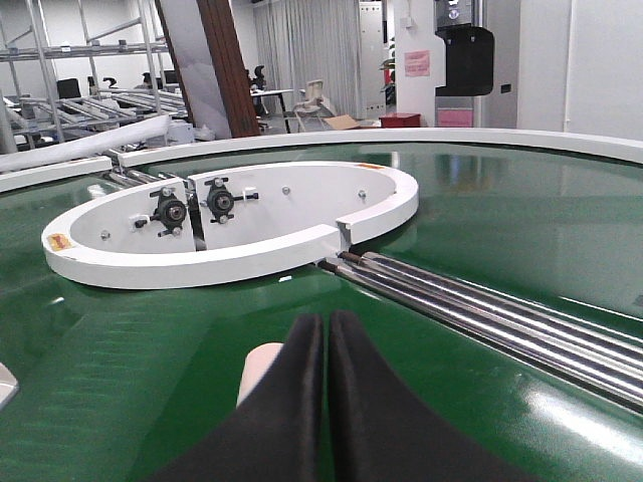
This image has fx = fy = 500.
The camera is separated from point [607, 277] by 56.0 centimetres.
Point [184, 220] is at a depth of 107.1 centimetres.
Out of point [190, 65] and point [106, 145], the one further from the camera is point [190, 65].
Judging by eye, point [484, 396] is 38.5 centimetres from the camera.
The additional distance from the camera to point [275, 166], beyond point [300, 273], is 50.7 centimetres.
The distance of point [106, 145] from point [275, 166] is about 100.3 centimetres.
The Euclidean distance from point [484, 396] to point [190, 65] measures 209.1 centimetres.
